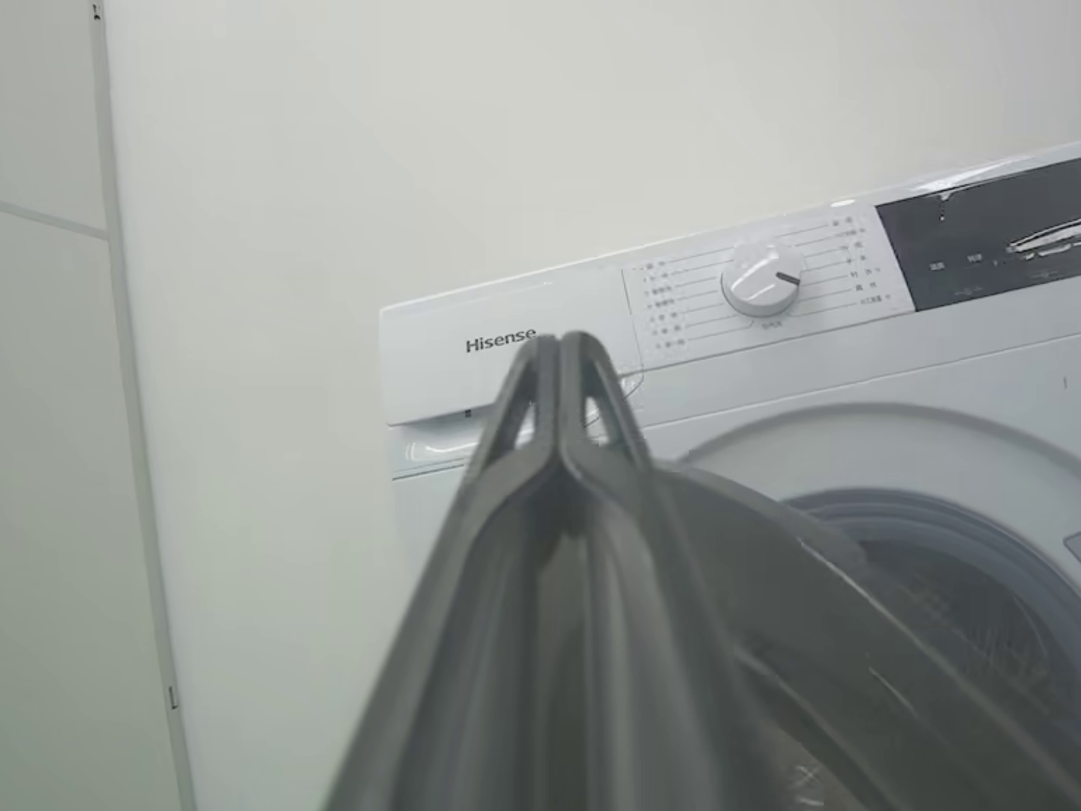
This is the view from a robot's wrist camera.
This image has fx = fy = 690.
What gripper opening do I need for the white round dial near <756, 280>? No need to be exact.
Roughly 5 centimetres
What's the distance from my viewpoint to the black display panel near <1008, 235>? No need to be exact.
Roughly 49 centimetres
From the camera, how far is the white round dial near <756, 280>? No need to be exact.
Roughly 50 centimetres
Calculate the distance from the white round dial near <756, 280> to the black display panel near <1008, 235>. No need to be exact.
Roughly 18 centimetres
